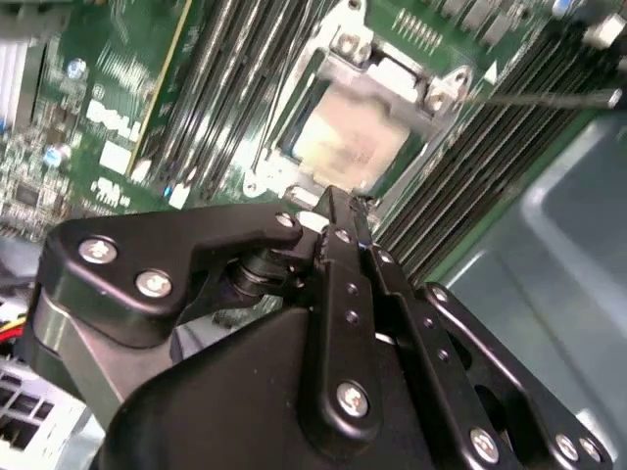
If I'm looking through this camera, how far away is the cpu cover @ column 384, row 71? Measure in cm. Approximately 16.4 cm.
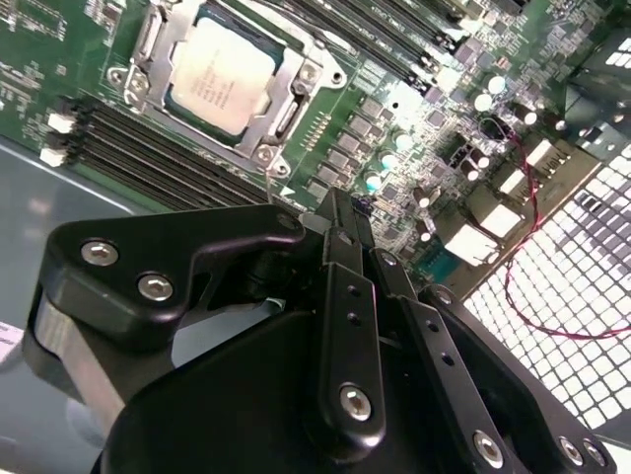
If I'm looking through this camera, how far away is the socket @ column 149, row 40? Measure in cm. Approximately 17.8 cm.
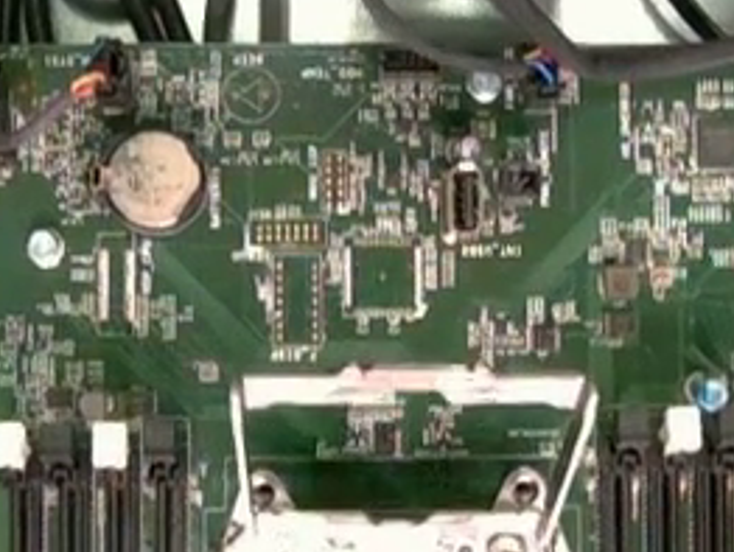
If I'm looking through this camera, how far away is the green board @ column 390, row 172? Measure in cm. Approximately 24.0 cm.
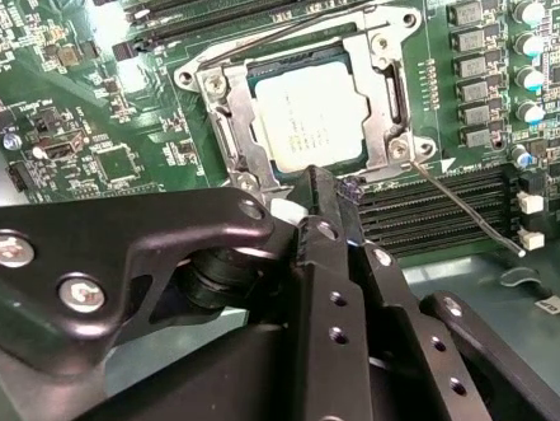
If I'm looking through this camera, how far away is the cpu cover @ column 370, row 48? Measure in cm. Approximately 20.2 cm.
